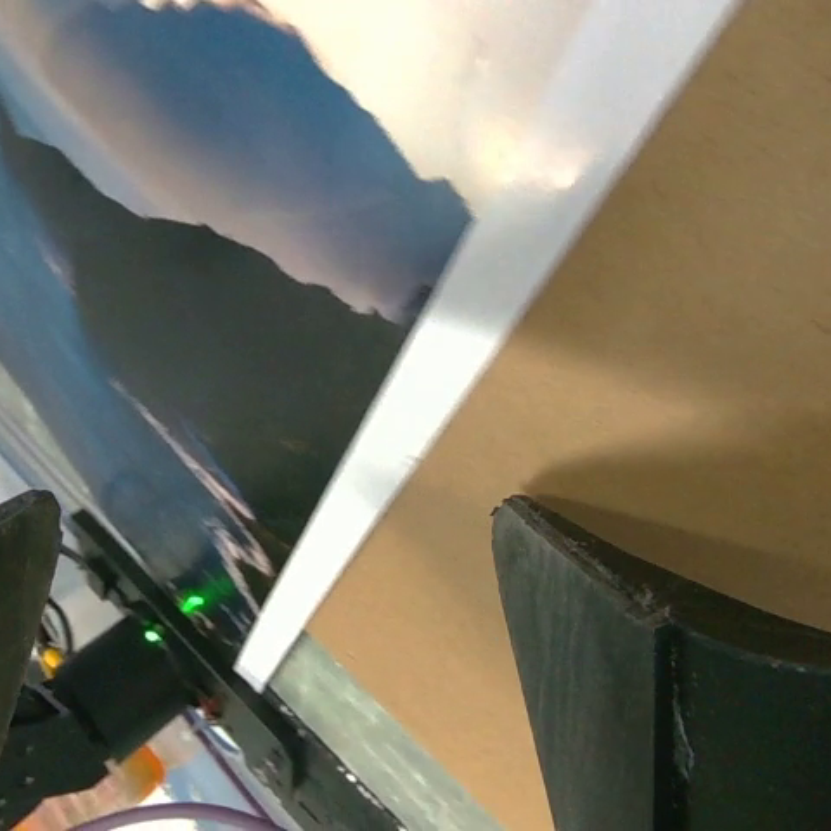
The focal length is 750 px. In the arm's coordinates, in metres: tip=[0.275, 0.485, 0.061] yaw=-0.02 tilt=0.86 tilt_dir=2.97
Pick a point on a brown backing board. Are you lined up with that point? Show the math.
Brown backing board: at (752, 388)
Spot straight below the gripper: (412, 416)
Offset right in the image ≈ 0.058 m
Offset up in the image ≈ 0.045 m
Image right, in the arm's axes = (cos(yaw), sin(yaw)) = (cos(-0.02), sin(-0.02)) = (1.000, -0.020)
Image up, in the arm's axes = (-sin(yaw), cos(yaw)) = (0.020, 1.000)
Move = offset right × image right + offset up × image up = 0.058 × (1.000, -0.020) + 0.045 × (0.020, 1.000) = (0.059, 0.044) m
Target = tip + move = (0.275, 0.485) + (0.059, 0.044) = (0.334, 0.529) m
Distance to move = √(0.059² + 0.044²) = 0.074 m
Lined up (within 0.02 m)? 0.074 ≥ 0.02, so no
